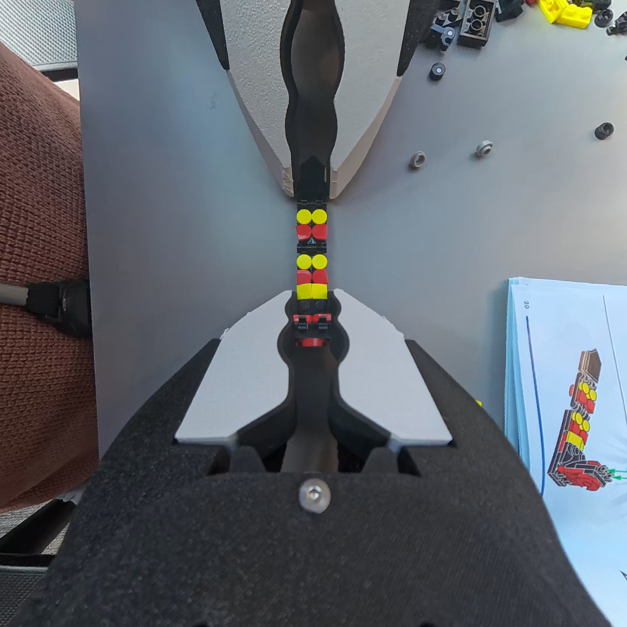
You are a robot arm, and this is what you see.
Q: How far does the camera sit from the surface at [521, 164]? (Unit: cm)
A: 15 centimetres
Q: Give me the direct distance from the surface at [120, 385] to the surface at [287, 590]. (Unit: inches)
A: 6 inches
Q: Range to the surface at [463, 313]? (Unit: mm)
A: 145 millimetres
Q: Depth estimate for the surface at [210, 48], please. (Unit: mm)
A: 153 millimetres
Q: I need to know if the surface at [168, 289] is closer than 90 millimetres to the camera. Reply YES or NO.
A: NO
